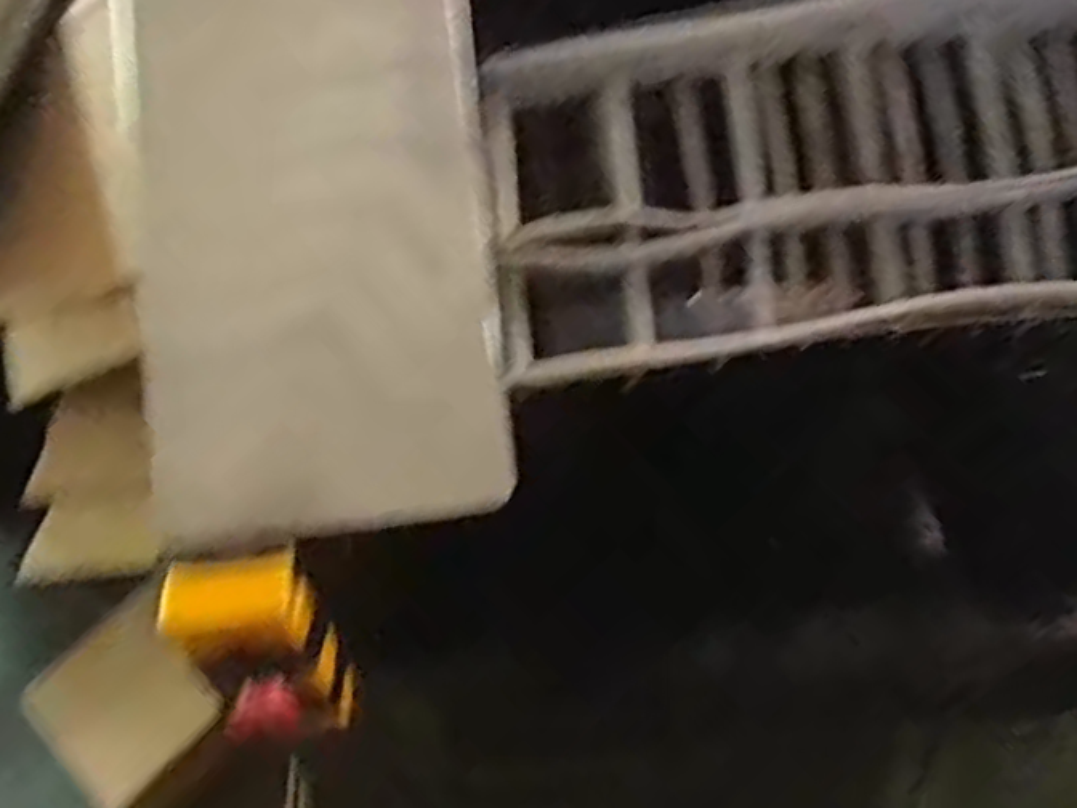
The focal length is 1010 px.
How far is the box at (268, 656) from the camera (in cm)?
58.9
